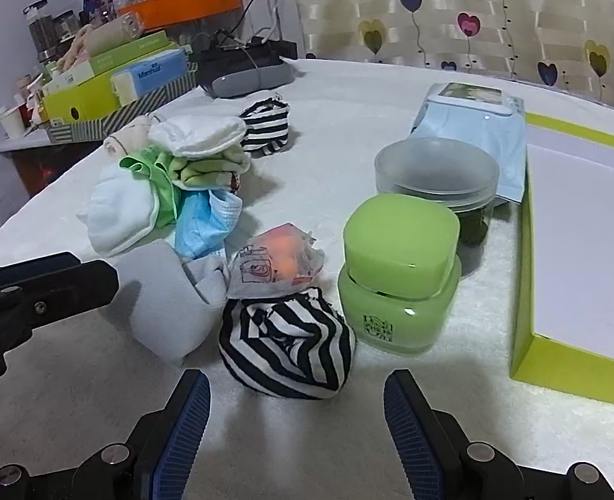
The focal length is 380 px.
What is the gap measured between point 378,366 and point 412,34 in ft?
2.300

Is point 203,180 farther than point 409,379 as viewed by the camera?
Yes

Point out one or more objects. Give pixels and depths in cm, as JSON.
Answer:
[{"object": "wipes pack", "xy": [473, 127], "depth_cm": 22.9}, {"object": "green jar", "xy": [399, 279], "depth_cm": 14.4}, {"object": "orange wrapped packet", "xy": [278, 257], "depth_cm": 18.3}, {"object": "black-and-white striped sock ball", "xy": [287, 344], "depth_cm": 15.6}, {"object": "dark lidded jar", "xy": [439, 176], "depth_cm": 18.4}]

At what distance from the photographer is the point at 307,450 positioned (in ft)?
0.466

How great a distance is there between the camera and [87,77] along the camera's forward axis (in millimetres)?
537

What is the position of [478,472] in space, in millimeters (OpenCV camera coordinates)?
(37, 46, 65)

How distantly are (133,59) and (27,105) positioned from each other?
20.82 inches

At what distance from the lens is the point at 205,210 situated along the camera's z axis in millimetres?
245

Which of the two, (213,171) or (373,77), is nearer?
(213,171)

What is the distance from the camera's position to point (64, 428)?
15.5 centimetres

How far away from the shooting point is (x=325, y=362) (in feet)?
0.494

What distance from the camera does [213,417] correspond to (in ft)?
0.519

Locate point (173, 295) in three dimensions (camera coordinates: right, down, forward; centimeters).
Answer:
(-5.7, 1.9, 15.7)

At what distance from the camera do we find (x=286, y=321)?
163 millimetres

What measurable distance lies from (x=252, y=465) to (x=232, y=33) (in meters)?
0.989

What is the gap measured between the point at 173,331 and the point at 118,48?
0.666 meters

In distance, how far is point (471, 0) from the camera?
0.583 meters

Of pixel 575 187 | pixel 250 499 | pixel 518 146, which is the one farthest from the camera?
pixel 575 187
